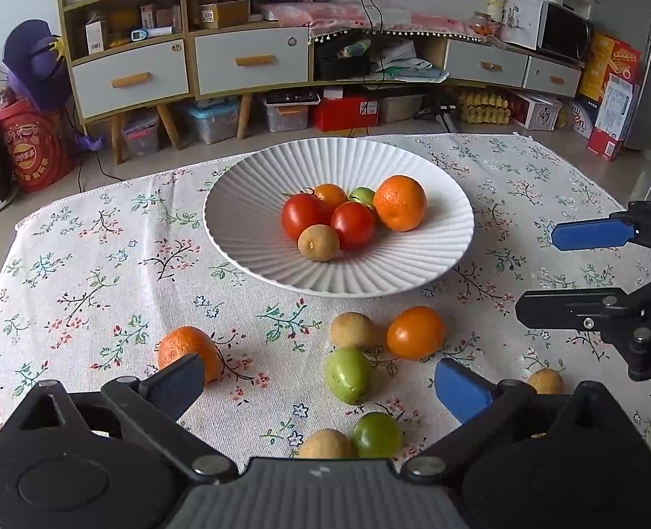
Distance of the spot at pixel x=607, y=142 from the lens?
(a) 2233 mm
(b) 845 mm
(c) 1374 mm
(c)
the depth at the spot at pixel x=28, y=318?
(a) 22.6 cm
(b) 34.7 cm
(a)
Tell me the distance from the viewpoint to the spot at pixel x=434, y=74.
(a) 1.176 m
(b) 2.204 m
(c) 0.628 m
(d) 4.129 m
(a)
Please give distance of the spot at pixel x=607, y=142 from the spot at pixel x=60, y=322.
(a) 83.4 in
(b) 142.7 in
(a)
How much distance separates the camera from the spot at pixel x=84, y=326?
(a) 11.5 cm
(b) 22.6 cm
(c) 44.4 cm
(b)
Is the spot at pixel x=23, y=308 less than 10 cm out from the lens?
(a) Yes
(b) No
(b)
